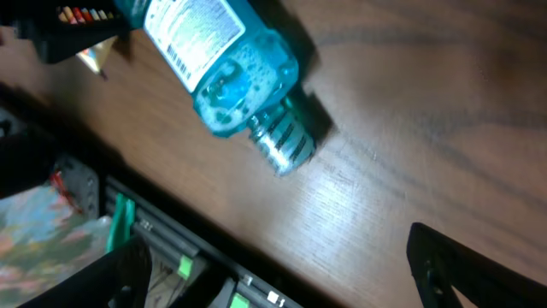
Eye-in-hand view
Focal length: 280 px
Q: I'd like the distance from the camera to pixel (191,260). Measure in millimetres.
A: I'd say 258 mm.
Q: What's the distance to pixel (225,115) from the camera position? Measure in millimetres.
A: 167 mm from the camera.
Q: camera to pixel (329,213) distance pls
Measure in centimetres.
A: 20.1 cm or so.
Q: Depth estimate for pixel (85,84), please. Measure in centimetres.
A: It's 28.3 cm away.
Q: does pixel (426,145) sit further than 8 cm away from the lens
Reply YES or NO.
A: YES
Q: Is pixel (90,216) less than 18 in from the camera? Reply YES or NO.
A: YES
